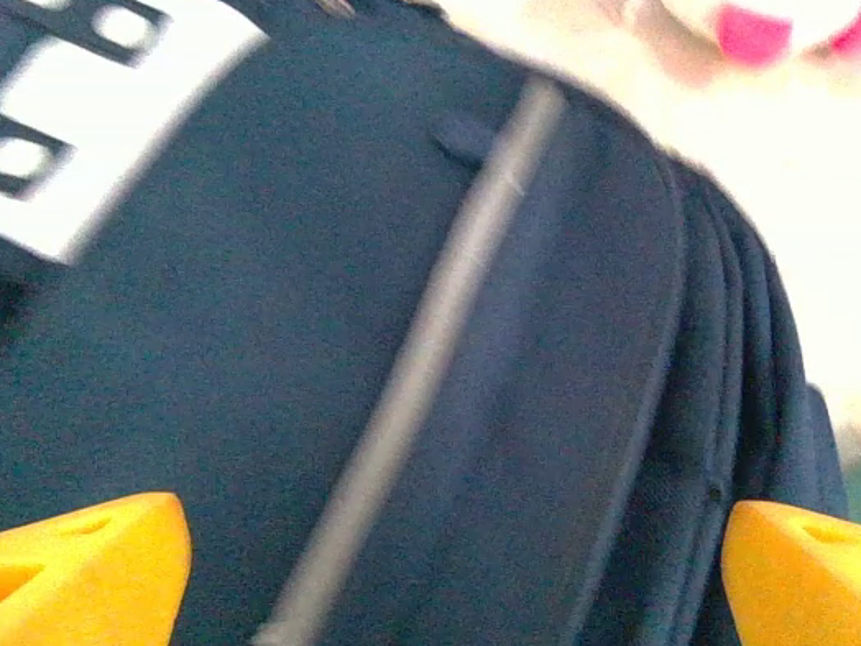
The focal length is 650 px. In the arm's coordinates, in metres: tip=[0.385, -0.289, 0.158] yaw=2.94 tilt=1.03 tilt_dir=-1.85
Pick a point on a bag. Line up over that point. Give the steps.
Bag: at (298, 262)
Where the gripper would land: (422, 589)
Error right in the picture ≈ -0.038 m
Error up in the picture ≈ 0.087 m
Picture right, in the arm's axes = (cos(yaw), sin(yaw)) = (cos(2.94), sin(2.94)) = (-0.980, 0.200)
Picture up, in the arm's axes = (-sin(yaw), cos(yaw)) = (-0.200, -0.980)
Move = error right · picture right + error up · picture up = -0.038 · (-0.980, 0.200) + 0.087 · (-0.200, -0.980) = (0.020, -0.093) m
Target = tip + move = (0.385, -0.289) + (0.020, -0.093) = (0.405, -0.382) m
Distance to move = √(0.020² + (-0.093)²) = 0.095 m
Lined up to begin with (within 0.02 m)? 0.095 ≥ 0.02, so no
